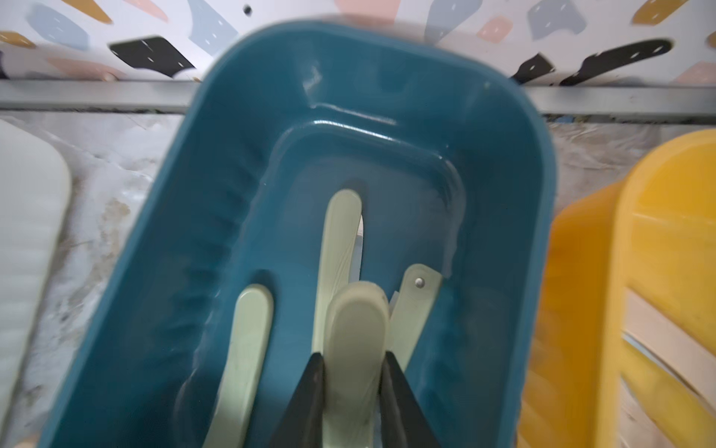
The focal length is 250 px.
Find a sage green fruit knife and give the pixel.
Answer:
[356,322]

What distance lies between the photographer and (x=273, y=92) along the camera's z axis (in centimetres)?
14.6

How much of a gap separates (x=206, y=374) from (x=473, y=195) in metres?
0.194

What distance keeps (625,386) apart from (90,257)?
1.126ft

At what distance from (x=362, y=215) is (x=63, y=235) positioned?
0.214 meters

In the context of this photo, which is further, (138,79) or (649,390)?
(138,79)

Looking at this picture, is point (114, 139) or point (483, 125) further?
point (114, 139)

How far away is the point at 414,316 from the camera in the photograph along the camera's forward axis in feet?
0.479

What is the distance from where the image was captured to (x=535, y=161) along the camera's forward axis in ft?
0.348

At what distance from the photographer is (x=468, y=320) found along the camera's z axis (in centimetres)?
12.8

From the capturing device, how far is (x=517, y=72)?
0.190 metres

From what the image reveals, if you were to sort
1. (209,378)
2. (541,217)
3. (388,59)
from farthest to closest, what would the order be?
(209,378), (388,59), (541,217)

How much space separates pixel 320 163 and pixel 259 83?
0.056 metres

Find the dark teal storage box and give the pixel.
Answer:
[503, 193]

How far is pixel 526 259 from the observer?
9.9 cm

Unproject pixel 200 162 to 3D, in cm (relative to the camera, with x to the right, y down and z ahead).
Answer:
(-7.5, -2.8, 12.4)

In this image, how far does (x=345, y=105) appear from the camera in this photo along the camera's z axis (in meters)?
0.160

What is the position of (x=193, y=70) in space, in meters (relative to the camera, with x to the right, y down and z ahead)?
(-0.133, -0.118, 0.210)

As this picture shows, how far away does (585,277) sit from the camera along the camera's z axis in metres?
0.108
